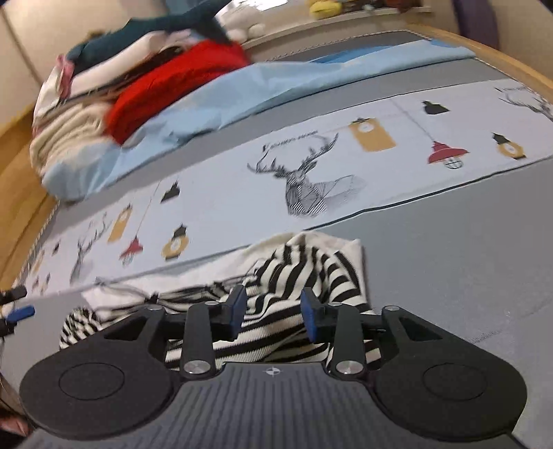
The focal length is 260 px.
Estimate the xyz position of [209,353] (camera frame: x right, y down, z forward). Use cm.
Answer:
(-1.8, 3.3, 6.3)

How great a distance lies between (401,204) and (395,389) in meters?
0.309

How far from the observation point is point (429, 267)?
24.4cm

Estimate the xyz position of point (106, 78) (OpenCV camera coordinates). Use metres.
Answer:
(-0.664, -0.615, 0.725)

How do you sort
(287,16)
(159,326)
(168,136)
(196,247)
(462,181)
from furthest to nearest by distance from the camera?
(287,16), (168,136), (196,247), (462,181), (159,326)

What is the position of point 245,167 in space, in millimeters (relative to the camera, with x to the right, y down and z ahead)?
(-58, -134, 510)

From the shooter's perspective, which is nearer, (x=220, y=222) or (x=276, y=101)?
(x=220, y=222)

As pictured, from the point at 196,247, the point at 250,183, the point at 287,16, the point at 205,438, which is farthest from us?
the point at 287,16

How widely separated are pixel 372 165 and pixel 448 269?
0.687 ft

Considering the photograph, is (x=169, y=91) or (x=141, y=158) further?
(x=141, y=158)

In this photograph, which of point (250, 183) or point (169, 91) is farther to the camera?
point (169, 91)

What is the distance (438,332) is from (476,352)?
0.054ft

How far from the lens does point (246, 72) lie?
658 millimetres

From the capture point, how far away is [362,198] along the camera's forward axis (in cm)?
34.4

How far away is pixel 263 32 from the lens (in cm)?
100.5

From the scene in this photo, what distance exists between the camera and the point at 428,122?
39.3cm

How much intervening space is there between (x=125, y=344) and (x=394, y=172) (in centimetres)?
38.6

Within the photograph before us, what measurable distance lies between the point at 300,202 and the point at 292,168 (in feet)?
0.307

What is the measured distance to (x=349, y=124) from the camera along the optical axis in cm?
47.2

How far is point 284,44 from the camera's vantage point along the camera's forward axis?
3.340 ft

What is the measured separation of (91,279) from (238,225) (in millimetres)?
405

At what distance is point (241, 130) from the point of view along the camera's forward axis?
646 millimetres

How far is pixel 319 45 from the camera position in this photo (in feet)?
3.233
